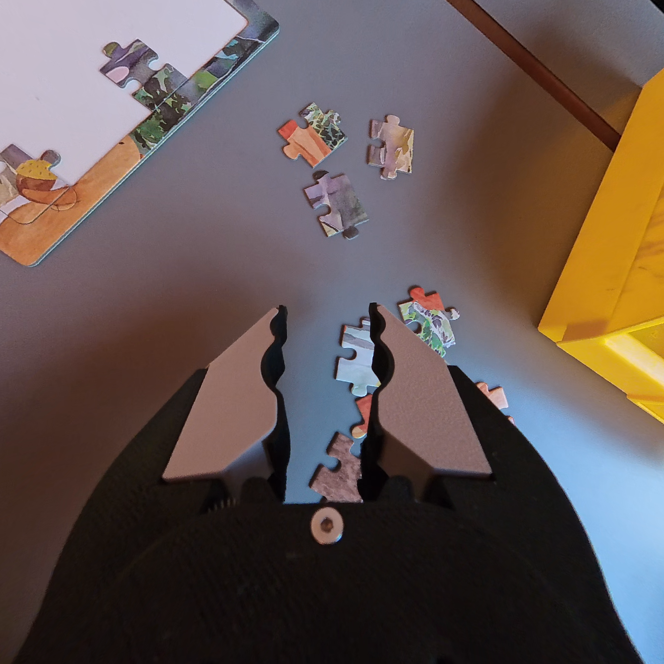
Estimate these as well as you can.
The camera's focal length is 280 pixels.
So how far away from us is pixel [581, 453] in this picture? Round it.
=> Approximately 20 cm.
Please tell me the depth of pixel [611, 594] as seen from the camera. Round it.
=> Approximately 19 cm.
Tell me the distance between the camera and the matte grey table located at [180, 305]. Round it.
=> Approximately 16 cm.
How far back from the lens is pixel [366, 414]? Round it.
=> Approximately 17 cm.
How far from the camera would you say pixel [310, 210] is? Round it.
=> Approximately 18 cm.
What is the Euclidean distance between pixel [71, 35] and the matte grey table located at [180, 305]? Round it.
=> Approximately 17 cm.
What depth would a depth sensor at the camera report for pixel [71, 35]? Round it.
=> Approximately 16 cm.
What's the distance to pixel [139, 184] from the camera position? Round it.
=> Approximately 16 cm.
